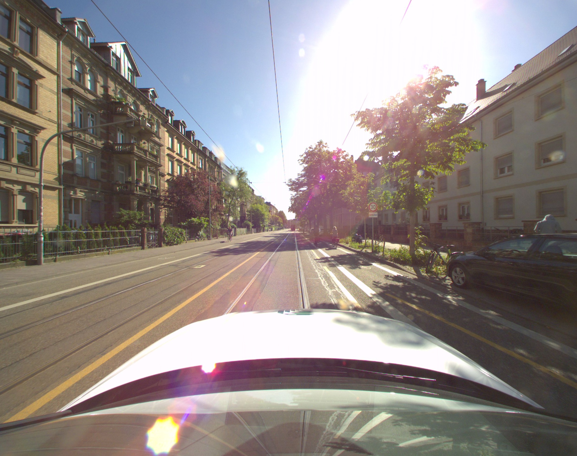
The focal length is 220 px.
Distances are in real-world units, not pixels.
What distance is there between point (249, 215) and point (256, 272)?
59.4 m

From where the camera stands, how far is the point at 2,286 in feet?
20.1

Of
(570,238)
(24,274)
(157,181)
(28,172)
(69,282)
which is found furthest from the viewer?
(157,181)

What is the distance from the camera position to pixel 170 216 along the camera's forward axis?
29597 millimetres

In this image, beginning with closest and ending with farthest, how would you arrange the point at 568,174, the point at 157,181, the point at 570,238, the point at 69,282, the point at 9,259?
the point at 570,238
the point at 69,282
the point at 9,259
the point at 568,174
the point at 157,181

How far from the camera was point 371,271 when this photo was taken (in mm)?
7708

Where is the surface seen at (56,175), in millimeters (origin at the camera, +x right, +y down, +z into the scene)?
(-16656, -3594, 15229)

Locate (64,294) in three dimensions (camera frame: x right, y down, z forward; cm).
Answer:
(-544, 159, 514)

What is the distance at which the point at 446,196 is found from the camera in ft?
70.5

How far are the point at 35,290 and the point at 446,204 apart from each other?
27413mm

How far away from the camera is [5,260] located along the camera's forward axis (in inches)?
334

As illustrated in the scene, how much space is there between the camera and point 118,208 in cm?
2085

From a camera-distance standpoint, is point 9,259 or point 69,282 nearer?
point 69,282

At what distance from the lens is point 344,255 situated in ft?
40.6

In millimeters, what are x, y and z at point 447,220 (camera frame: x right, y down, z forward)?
(15295, -626, 21377)

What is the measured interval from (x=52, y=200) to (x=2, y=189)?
8.16 ft

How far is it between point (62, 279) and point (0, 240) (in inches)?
167

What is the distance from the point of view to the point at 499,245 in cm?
469

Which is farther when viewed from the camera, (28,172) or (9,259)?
(28,172)

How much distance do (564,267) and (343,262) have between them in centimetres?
648

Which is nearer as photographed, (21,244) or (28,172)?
(21,244)

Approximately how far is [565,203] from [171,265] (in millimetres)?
20614

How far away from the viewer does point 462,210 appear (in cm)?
1971
